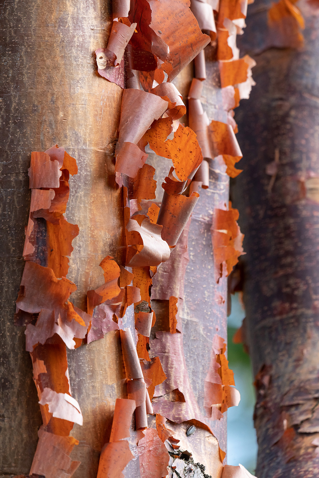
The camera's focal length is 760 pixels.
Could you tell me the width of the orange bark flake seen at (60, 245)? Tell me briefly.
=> Looks like 1.6 cm.
